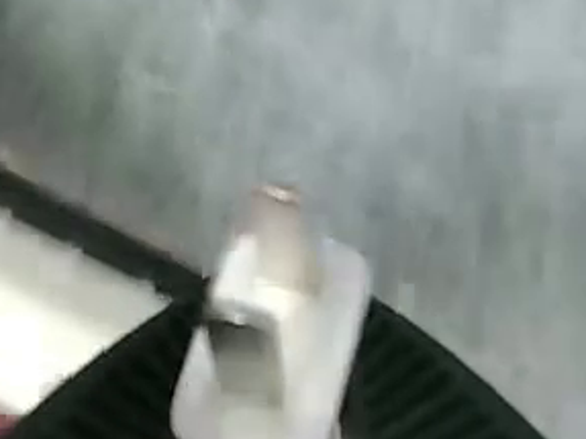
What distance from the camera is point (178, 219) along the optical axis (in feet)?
0.575

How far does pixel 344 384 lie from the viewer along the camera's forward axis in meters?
0.110

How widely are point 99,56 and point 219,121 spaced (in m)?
0.022

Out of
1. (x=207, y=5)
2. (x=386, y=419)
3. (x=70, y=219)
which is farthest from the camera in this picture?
(x=70, y=219)

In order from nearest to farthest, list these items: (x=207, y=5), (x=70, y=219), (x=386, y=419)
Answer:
(x=386, y=419) → (x=207, y=5) → (x=70, y=219)

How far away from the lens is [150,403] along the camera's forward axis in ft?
0.354

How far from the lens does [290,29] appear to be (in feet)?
0.454

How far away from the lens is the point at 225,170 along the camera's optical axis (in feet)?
0.536

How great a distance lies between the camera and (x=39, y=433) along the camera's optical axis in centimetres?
9.9

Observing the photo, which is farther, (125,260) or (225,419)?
(125,260)

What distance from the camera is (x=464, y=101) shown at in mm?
141

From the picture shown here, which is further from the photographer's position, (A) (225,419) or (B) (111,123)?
(B) (111,123)

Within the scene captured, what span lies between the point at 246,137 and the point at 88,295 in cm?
4.8

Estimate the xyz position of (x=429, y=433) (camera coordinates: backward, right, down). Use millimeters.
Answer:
(-102, 15, 23)

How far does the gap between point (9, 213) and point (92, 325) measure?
27 millimetres

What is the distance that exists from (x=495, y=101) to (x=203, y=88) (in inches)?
1.86

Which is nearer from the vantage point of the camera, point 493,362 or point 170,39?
point 170,39

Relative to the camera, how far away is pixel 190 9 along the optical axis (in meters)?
0.140

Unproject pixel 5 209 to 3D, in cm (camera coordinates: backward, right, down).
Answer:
(-18.1, -5.5, -0.2)

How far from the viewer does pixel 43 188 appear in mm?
177

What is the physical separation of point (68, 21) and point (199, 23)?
0.022m

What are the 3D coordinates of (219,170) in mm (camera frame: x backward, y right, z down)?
(-163, -13, -9)
